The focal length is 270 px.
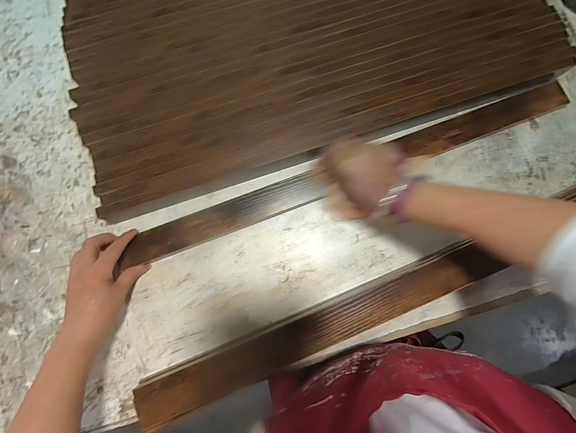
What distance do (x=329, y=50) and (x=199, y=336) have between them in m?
0.470

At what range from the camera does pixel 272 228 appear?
0.416m

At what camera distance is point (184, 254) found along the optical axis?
409mm

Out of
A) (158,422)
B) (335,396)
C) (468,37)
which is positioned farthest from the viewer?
(468,37)

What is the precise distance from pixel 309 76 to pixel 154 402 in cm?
48.0

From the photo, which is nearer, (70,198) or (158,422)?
(158,422)

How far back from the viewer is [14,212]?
0.414 m

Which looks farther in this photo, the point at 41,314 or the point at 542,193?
the point at 542,193

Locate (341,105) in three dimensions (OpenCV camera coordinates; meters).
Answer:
(0.080, -0.164, 0.409)

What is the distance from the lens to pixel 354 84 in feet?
1.361

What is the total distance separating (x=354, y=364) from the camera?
30.0 centimetres

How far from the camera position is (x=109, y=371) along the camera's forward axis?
377mm

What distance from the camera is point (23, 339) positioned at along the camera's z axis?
383mm

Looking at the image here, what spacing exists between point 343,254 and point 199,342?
246mm

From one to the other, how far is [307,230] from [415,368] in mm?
231

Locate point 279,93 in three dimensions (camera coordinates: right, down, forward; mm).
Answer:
(-13, -181, 406)

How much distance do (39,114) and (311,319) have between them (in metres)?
0.533

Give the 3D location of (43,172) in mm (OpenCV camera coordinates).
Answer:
(-383, -68, 422)

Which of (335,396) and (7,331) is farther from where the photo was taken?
(7,331)

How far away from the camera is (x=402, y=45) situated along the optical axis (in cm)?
42.6

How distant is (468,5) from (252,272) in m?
0.546

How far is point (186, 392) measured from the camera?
1.049ft

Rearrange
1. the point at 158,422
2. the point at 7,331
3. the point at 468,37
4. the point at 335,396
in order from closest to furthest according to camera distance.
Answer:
1. the point at 335,396
2. the point at 158,422
3. the point at 7,331
4. the point at 468,37
